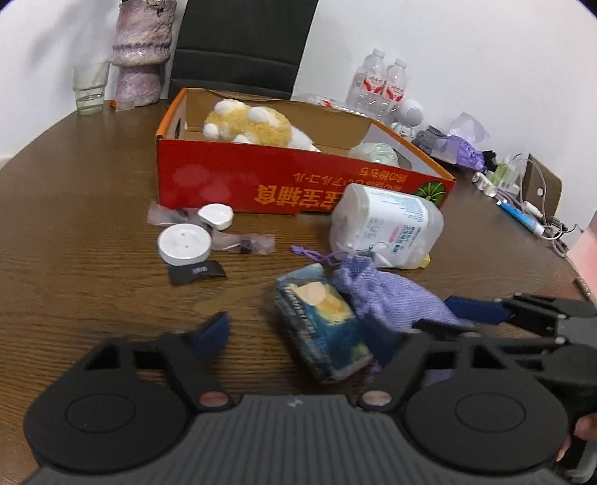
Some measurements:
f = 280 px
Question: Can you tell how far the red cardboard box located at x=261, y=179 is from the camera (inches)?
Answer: Around 9.3 inches

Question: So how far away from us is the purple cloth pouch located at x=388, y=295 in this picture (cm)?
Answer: Around 18.6 centimeters

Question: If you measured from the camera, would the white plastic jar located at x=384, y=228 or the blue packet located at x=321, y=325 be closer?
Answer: The blue packet

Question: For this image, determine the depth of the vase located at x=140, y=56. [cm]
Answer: Around 38.5 centimeters

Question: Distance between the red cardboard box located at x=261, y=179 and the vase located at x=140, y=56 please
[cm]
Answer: Around 44.8 centimeters

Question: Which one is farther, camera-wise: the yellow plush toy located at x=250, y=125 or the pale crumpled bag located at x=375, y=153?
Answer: The pale crumpled bag

